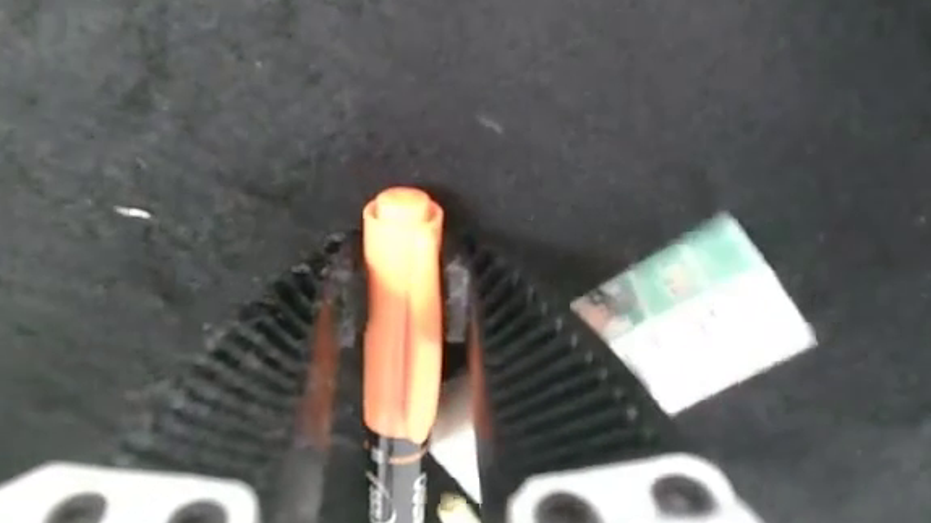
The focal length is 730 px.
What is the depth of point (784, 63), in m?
0.13
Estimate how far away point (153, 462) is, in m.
0.09
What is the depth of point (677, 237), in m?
0.14
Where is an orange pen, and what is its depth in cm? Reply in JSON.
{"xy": [400, 216], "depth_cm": 12.4}
